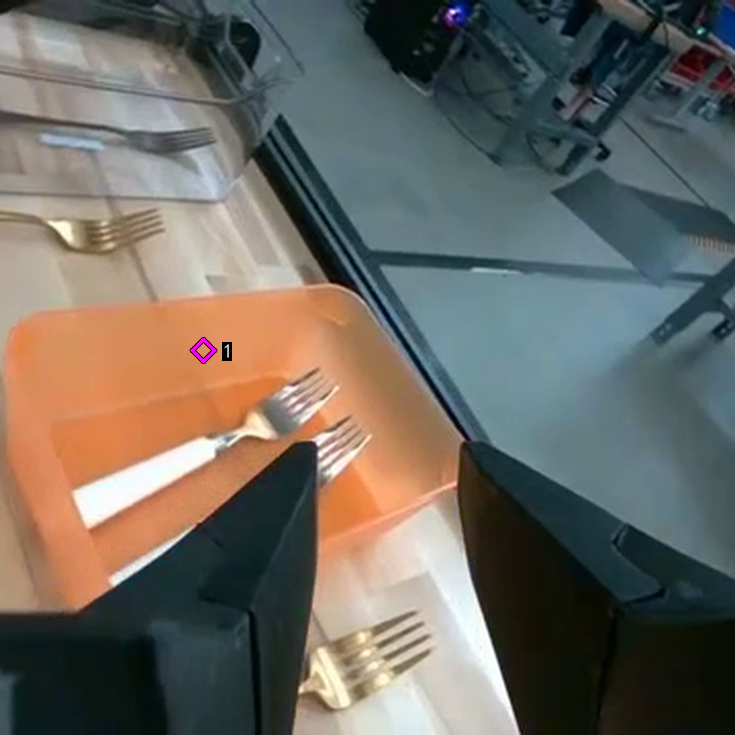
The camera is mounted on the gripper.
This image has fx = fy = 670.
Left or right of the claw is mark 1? Confirmed: left.
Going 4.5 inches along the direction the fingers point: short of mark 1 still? Yes
